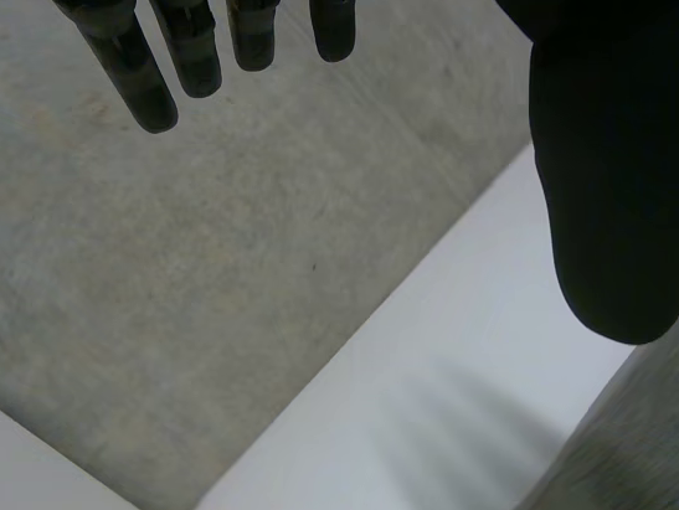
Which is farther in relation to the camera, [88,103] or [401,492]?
[88,103]

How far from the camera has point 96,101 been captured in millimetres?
552

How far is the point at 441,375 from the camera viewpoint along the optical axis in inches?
16.76

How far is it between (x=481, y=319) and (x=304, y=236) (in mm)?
263

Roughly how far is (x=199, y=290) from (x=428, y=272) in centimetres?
28.4

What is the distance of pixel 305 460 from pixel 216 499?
171 mm

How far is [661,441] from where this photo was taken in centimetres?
23.7

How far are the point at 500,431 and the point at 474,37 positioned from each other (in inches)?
20.74

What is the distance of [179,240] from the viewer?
588 millimetres

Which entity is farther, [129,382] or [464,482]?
[129,382]

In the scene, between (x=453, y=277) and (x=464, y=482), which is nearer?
(x=464, y=482)

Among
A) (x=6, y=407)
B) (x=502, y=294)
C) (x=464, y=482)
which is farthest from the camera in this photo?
(x=6, y=407)

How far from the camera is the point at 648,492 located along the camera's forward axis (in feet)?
0.741

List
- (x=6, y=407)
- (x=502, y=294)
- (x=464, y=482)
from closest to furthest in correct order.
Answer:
(x=464, y=482) < (x=502, y=294) < (x=6, y=407)

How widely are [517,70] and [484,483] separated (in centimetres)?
56.0

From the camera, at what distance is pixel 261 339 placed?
0.622m

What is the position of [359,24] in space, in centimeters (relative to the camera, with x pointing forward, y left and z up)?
(61.1, -2.5, 29.3)

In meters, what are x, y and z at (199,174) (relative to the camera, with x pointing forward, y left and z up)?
(0.585, 0.168, 0.097)

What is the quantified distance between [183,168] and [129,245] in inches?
4.33

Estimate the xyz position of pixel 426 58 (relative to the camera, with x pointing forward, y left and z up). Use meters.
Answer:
(0.634, -0.114, 0.259)

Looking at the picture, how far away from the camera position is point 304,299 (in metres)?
0.629

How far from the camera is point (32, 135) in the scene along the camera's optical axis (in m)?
0.541

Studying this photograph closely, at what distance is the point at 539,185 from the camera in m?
0.554
